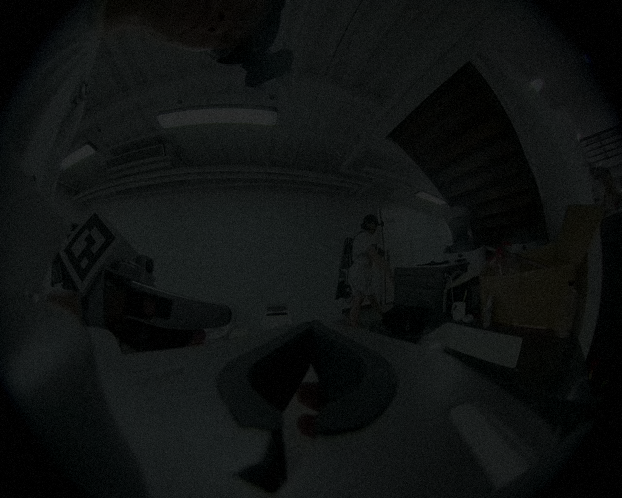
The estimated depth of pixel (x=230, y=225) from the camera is 2.2 m.
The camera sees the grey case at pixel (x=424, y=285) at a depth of 1.0 m.
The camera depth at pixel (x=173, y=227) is 1.9 m.
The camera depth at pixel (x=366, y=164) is 2.1 m.
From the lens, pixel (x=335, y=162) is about 2.2 m away.
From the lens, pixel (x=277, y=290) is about 2.2 m away.
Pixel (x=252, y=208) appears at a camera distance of 2.3 m.
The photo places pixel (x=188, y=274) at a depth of 1.9 m.
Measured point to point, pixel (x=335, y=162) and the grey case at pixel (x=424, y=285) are 2.2 m apart.
